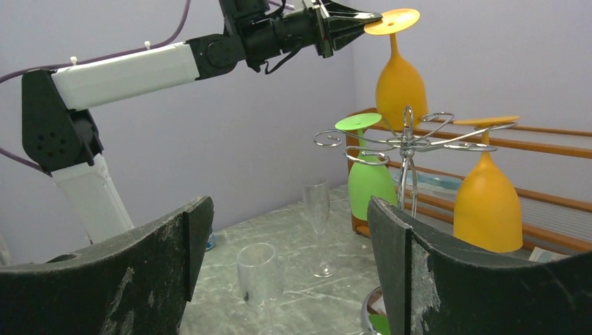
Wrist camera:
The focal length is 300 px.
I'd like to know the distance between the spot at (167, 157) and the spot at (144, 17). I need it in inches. ~13.2 inches
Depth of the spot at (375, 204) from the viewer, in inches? I'd estimate 5.2 inches.
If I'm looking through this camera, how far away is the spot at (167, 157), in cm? Somewhere near 77.7 centimeters.
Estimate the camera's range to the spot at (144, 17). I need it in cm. I'd say 69.9 centimeters.
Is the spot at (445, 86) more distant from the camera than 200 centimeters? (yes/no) no
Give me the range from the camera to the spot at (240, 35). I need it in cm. Around 44.5 centimeters.
